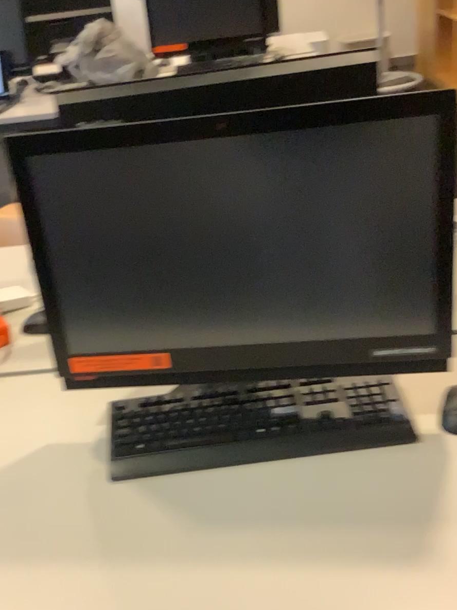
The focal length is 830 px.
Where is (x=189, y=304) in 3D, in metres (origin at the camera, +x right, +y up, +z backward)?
(-0.06, 0.00, -1.19)

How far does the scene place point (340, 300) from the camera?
1168 millimetres

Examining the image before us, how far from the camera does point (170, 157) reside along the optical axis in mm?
1108

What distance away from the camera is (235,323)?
1198 mm

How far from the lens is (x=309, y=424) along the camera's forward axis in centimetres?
122

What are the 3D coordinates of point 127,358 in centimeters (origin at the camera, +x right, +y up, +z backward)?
(-15, -8, -123)

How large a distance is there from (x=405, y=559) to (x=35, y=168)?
0.68m

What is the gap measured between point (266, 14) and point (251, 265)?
3.21 m

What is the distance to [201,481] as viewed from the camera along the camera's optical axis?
115 centimetres

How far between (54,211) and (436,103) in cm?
52

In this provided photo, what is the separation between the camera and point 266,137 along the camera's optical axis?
1.08 metres

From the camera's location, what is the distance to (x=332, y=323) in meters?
1.18

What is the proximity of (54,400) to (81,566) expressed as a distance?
0.42 meters

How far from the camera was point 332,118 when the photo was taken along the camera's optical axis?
1.06 metres

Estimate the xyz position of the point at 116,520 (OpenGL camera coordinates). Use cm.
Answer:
(-15, -29, -110)

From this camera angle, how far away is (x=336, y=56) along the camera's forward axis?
147 cm

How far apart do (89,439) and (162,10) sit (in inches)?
129
